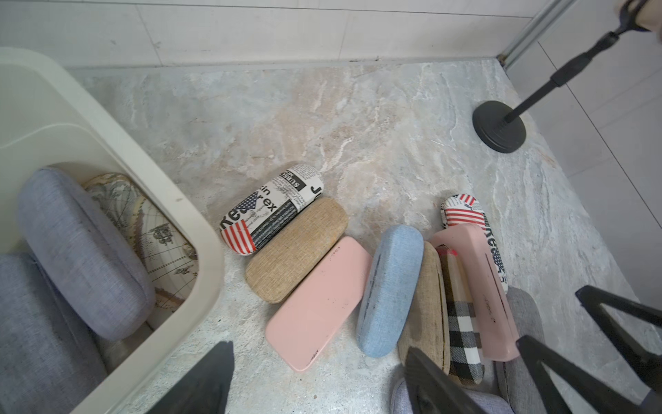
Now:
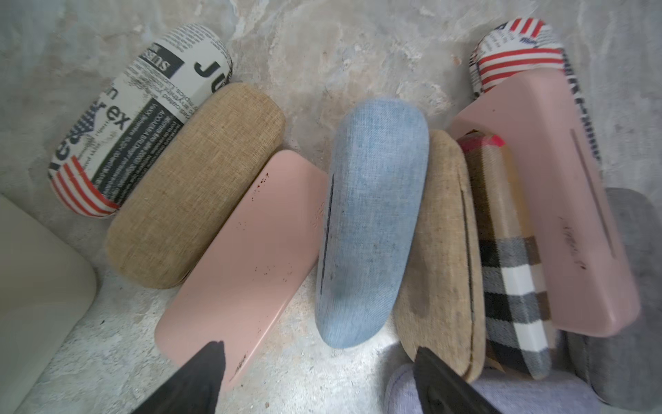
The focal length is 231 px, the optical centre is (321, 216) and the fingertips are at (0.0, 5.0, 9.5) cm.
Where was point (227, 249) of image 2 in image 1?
[315, 284]
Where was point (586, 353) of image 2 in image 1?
[506, 384]
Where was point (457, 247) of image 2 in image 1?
[436, 301]
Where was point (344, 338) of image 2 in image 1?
[374, 348]
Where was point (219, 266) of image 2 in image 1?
[309, 293]
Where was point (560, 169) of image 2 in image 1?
[482, 271]
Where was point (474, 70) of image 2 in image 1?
[443, 212]
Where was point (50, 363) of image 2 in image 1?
[180, 343]
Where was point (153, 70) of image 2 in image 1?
[290, 185]
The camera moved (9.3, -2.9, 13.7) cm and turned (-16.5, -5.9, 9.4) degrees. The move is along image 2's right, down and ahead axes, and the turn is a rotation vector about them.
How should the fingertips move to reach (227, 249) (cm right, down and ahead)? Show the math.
Match in image 1: (315, 284)
Lens distortion: small
Without the rotation = (315, 284) rotated by (16.5, 5.9, -9.4) degrees = (344, 214)
Shift in x = 344 − 227 = 117 px
Pixels from centre = 344 − 321 = 23 px
Depth = (focal length × move right − pixels from centre × move ahead) ÷ shift = (231 × 9.3 − 23 × 13.7) ÷ 117 = (2148.3 − 315.1) ÷ 117 = 1833.2 ÷ 117 = 15.7 cm
Right of the camera ≈ -6.4 cm
Down from the camera ≈ 2.0 cm
From the fingertips = (right, down, depth) − fingertips = (-6.4, 2.0, 15.7) − (0.0, 5.0, 9.5) = (-6.4, -3.0, 6.2) cm
Between the fingers? no
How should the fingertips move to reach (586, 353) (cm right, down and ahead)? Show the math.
Match in image 1: (506, 384)
Lens distortion: small, but non-square pixels can throw off triangulation
Depth ≈ 18.0 cm
Right of the camera ≈ 20.7 cm
Down from the camera ≈ 9.9 cm
From the fingertips = (right, down, depth) − fingertips = (20.7, 9.9, 18.0) − (0.0, 5.0, 9.5) = (20.7, 4.9, 8.5) cm
Between the fingers? no
